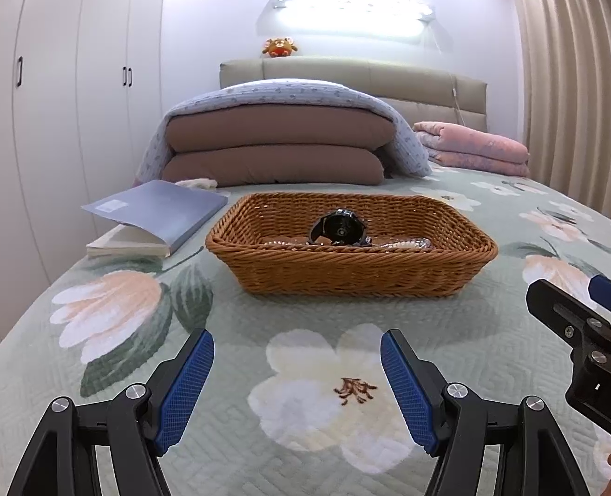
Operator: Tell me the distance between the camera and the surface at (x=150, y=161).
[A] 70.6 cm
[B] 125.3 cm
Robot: [A] 70.6 cm
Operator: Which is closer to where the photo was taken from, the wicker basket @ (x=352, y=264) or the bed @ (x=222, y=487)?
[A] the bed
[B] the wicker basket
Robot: [A] the bed
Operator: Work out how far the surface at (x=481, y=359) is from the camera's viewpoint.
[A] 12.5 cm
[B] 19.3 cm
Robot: [B] 19.3 cm
